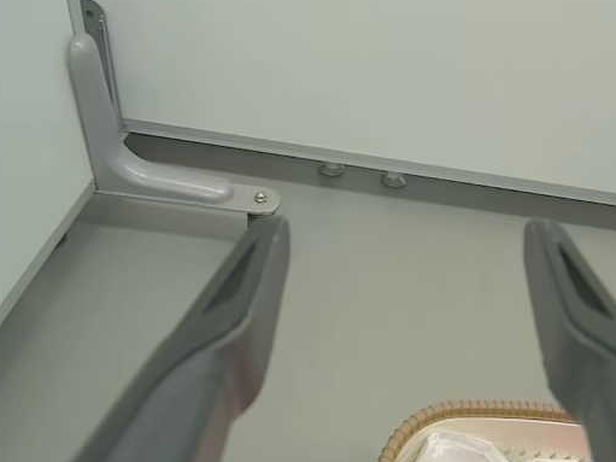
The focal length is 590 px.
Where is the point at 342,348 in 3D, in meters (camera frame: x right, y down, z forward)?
(0.040, 0.127, 0.646)

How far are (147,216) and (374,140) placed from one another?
0.306 m

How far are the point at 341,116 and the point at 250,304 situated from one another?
0.673 meters

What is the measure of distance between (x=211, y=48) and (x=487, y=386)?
502mm

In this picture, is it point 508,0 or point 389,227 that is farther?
point 389,227

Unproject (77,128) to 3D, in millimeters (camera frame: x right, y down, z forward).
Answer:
(-239, -109, 642)

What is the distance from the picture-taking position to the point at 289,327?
666mm

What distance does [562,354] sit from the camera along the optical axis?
80mm

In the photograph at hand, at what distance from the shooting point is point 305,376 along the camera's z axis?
0.620 meters

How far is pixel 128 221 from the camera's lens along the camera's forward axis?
2.537 feet

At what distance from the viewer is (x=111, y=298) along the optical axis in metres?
0.686

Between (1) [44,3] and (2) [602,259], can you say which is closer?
(1) [44,3]

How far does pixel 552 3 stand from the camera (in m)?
0.605

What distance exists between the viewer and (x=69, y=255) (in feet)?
2.401

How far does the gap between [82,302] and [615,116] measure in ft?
2.179

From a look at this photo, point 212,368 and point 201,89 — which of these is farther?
point 201,89

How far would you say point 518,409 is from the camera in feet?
1.402
